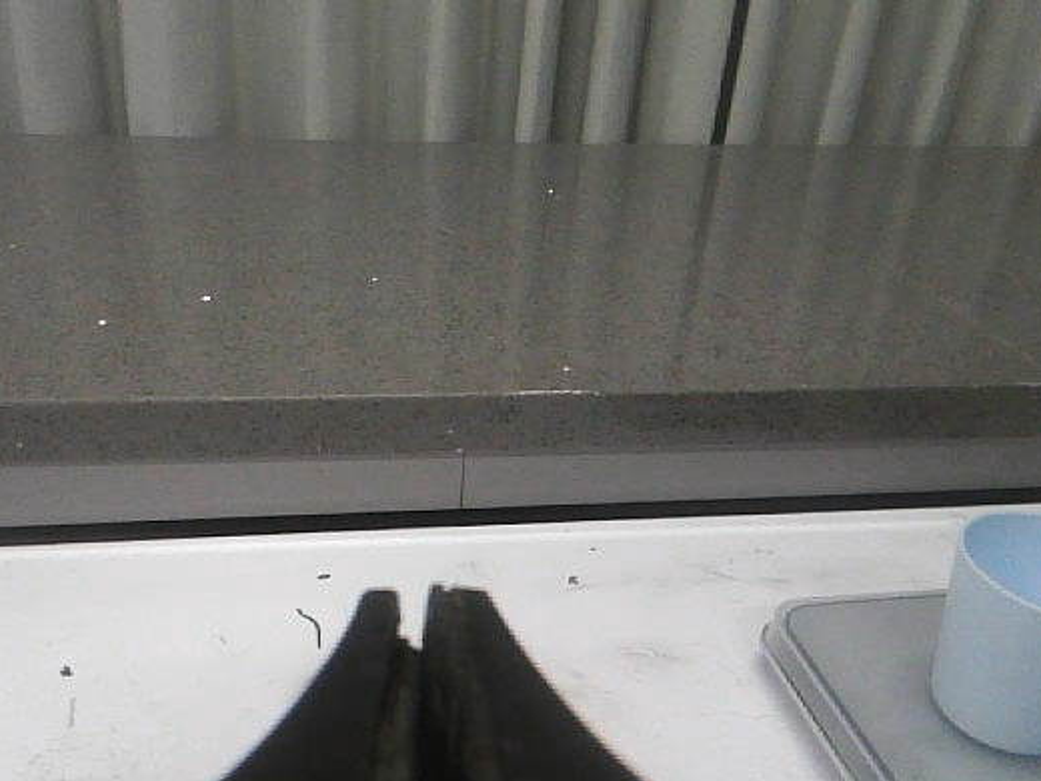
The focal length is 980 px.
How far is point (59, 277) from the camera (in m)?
0.715
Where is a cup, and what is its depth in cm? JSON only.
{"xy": [999, 671], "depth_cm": 40.7}
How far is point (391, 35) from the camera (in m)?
1.126
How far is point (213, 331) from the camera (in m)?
0.644
